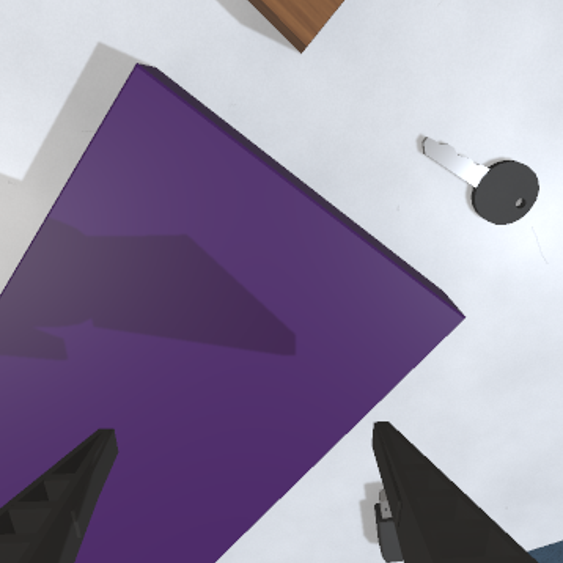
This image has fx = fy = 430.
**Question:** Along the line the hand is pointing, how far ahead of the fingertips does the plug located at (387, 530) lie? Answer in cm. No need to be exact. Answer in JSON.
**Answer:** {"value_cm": 5}

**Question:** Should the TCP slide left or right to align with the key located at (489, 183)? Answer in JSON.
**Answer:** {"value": "right"}

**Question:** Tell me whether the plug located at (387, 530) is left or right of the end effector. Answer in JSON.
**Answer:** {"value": "right"}

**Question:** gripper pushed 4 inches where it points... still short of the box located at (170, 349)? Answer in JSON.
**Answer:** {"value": false}

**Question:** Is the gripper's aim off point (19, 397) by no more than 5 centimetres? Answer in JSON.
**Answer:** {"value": false}

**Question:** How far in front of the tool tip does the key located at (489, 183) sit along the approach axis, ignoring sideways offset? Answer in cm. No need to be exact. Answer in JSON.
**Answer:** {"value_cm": 6}

